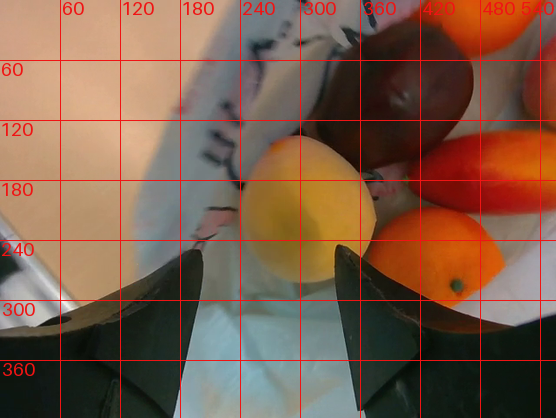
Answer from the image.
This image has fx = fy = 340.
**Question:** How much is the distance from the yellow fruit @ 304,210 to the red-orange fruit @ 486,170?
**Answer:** 0.096 m

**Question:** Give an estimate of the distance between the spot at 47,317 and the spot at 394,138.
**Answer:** 0.279 m

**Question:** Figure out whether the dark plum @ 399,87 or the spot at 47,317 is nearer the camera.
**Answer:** The dark plum @ 399,87

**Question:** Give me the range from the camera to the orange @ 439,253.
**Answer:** 0.181 m

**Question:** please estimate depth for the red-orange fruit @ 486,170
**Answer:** 0.174 m

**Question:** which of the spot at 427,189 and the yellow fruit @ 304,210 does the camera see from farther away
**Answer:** The spot at 427,189

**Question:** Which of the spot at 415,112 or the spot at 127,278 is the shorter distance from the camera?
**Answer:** The spot at 415,112

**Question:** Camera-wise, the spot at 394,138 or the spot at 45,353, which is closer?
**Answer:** The spot at 45,353

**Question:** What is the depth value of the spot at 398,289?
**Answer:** 0.096 m

